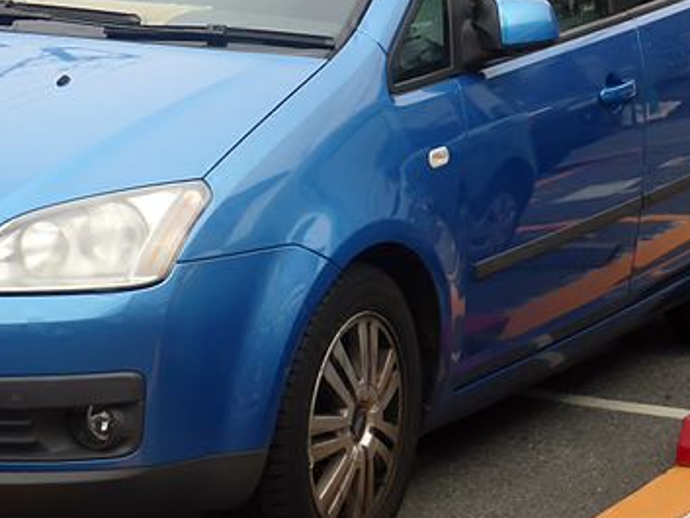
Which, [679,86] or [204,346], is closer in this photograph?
[204,346]

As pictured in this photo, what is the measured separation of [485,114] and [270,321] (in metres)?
1.03

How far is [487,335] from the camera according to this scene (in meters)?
5.20

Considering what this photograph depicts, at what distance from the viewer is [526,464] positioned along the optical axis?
568 cm

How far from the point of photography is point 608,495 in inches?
214

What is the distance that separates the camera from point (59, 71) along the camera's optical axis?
15.3 feet

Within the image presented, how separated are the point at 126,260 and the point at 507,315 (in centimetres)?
137

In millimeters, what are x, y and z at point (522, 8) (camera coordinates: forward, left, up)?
(5057, -401, 564)

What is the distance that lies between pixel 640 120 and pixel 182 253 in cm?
204

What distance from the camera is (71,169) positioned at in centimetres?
424

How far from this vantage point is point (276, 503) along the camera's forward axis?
445cm

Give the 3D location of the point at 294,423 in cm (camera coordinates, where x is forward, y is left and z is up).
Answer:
(440, 10, -32)

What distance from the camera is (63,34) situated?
4888mm

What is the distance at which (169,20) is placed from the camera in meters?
4.93

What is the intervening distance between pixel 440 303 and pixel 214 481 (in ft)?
2.73

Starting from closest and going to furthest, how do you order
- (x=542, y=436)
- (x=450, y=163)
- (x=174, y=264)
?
(x=174, y=264) → (x=450, y=163) → (x=542, y=436)

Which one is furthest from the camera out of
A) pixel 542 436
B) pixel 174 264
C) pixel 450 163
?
pixel 542 436

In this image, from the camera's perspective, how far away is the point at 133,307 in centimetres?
410

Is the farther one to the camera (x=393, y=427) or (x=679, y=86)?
(x=679, y=86)

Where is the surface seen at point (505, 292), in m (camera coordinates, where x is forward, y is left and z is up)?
(5.22, -0.37, -0.08)

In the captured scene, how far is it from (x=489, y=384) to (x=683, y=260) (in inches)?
49.0

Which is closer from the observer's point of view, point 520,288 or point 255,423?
point 255,423

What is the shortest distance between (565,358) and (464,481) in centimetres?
46
